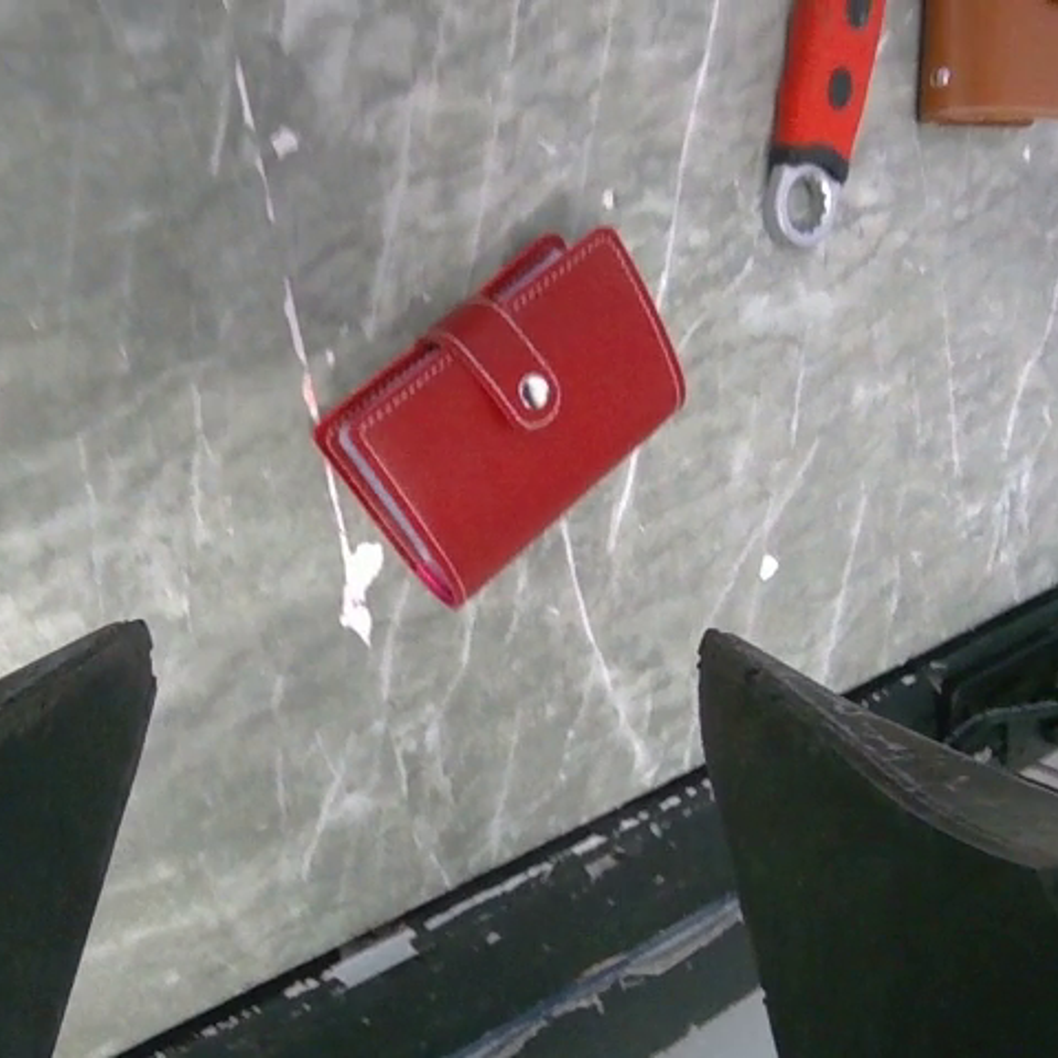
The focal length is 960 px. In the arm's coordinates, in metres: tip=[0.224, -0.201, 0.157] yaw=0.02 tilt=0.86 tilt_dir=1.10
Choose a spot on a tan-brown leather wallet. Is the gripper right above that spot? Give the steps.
Tan-brown leather wallet: pixel (1003, 45)
Going straight down, the gripper lands at: (199, 524)
Error right in the picture ~ 0.302 m
Error up in the picture ~ 0.172 m
Picture right, in the arm's axes = (cos(yaw), sin(yaw)) = (cos(0.02), sin(0.02)) = (1.000, 0.020)
Picture up, in the arm's axes = (-sin(yaw), cos(yaw)) = (-0.020, 1.000)
Move = error right * picture right + error up * picture up = 0.302 * (1.000, 0.020) + 0.172 * (-0.020, 1.000) = (0.299, 0.178) m
Goal = tip + move = (0.224, -0.201) + (0.299, 0.178) = (0.523, -0.023) m
Length of the move = sqrt(0.299**2 + 0.178**2) = 0.348 m
Lined up (within 0.02 m)? 0.348 >= 0.02, so no
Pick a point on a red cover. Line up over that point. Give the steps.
Red cover: pixel (479, 435)
Going straight down, the gripper lands at: (199, 524)
Error right in the picture ~ 0.073 m
Error up in the picture ~ 0.026 m
Picture right, in the arm's axes = (cos(yaw), sin(yaw)) = (cos(0.02), sin(0.02)) = (1.000, 0.020)
Picture up, in the arm's axes = (-sin(yaw), cos(yaw)) = (-0.020, 1.000)
Move = error right * picture right + error up * picture up = 0.073 * (1.000, 0.020) + 0.026 * (-0.020, 1.000) = (0.072, 0.027) m
Goal = tip + move = (0.224, -0.201) + (0.072, 0.027) = (0.296, -0.174) m
Length of the move = sqrt(0.072**2 + 0.027**2) = 0.077 m
Lined up already (within 0.02 m)? 0.077 >= 0.02, so no
